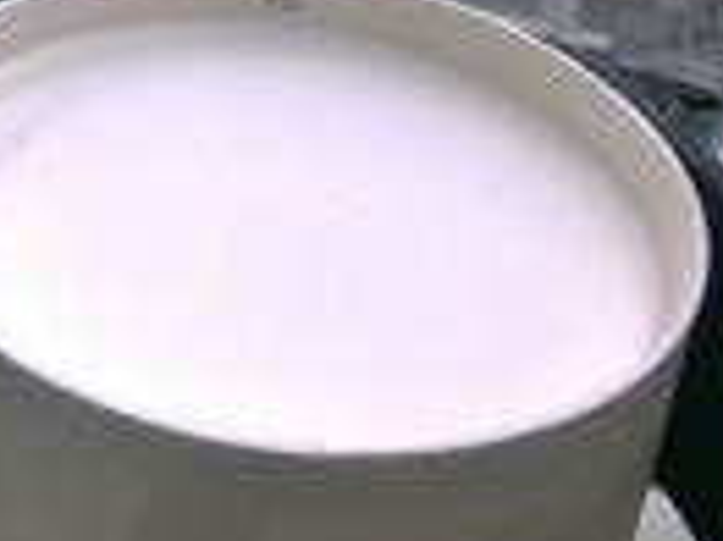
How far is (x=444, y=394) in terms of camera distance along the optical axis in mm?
68

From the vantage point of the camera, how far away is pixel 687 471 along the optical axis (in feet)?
0.304

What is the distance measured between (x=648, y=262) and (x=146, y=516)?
0.037m

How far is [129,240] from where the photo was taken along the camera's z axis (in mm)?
73

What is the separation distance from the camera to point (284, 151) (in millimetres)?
82

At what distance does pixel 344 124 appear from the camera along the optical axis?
0.280ft

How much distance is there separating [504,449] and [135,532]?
0.019 meters

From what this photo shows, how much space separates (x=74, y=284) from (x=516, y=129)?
0.034 m

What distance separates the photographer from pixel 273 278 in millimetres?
73

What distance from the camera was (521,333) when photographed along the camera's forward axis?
2.89 inches

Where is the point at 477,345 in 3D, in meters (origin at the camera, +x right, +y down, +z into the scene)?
(0.006, 0.004, 0.072)

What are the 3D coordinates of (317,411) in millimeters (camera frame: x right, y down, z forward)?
(-3, 7, 65)

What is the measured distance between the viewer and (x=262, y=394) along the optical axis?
0.215 ft

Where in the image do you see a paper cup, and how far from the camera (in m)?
[278, 389], 0.066 m
